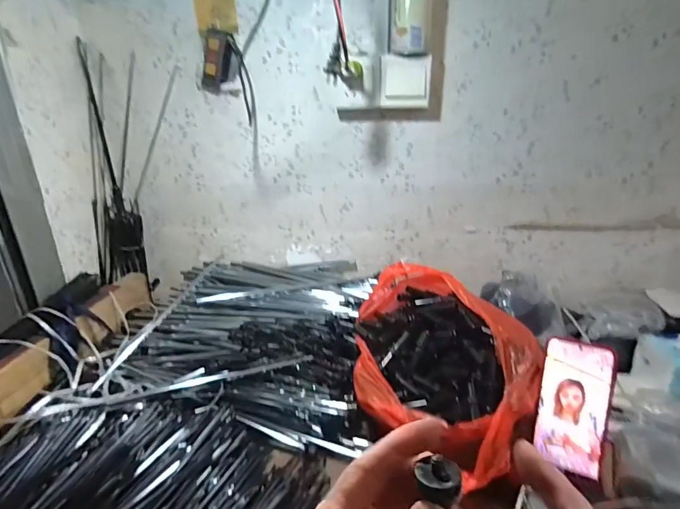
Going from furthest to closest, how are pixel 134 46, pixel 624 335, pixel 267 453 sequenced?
pixel 134 46
pixel 624 335
pixel 267 453

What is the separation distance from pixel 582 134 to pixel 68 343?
975mm

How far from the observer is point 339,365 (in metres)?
0.694

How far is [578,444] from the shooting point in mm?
494

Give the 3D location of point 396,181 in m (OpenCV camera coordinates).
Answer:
(0.115, -0.149, 0.834)

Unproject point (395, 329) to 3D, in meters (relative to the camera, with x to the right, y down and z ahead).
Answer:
(0.091, 0.124, 0.674)

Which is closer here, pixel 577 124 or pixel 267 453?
pixel 267 453

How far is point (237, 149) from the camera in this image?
2.796 feet

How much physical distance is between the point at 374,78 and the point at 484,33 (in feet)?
0.674

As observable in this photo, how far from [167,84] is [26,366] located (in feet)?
1.863

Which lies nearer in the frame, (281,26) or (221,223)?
(281,26)

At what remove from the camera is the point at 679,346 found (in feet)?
2.104

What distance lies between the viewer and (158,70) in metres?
0.823

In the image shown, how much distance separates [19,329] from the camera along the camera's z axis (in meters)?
0.675

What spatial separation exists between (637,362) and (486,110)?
52.5 centimetres

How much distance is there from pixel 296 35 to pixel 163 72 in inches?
11.22

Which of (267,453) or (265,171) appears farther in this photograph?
(265,171)

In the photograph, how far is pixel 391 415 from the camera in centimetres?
54.9

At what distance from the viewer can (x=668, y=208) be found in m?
0.797

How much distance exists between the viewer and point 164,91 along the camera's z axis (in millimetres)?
834

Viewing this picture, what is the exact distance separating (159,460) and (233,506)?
11.3 centimetres

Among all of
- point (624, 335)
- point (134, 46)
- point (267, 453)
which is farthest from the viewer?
point (134, 46)

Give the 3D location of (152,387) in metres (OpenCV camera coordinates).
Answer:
(-0.306, 0.218, 0.674)
